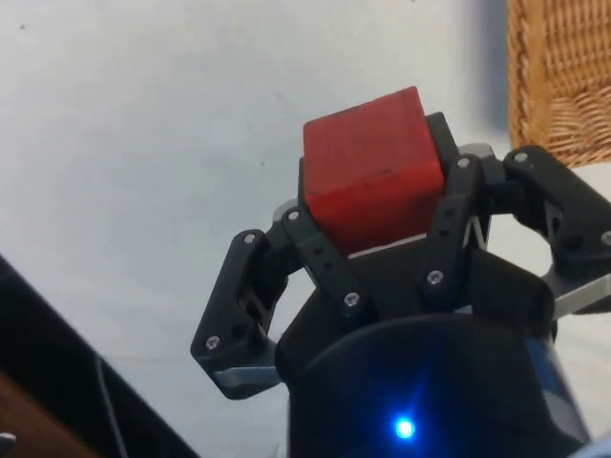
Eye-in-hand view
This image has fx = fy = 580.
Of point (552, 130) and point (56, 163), point (56, 163) is lower.
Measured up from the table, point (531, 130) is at 6 cm.
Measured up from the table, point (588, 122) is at 4 cm.
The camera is 40 cm above the table.
